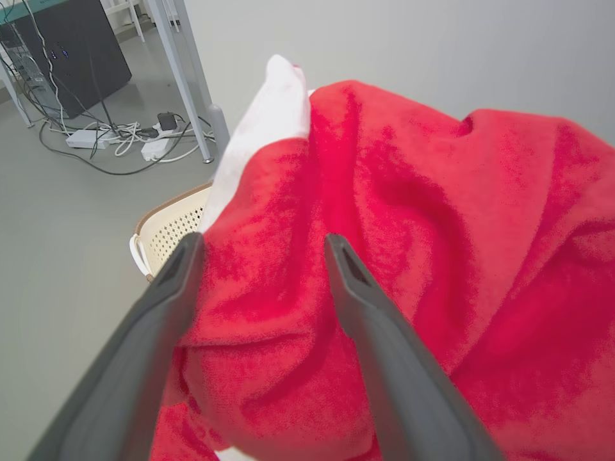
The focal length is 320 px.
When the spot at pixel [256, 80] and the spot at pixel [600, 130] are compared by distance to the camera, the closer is the spot at pixel [600, 130].
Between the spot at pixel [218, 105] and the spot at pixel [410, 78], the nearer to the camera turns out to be the spot at pixel [410, 78].
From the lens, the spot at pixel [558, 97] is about 51.9 cm away.
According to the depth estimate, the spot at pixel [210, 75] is 72.0 cm from the camera.
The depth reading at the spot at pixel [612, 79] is 47.7 cm.
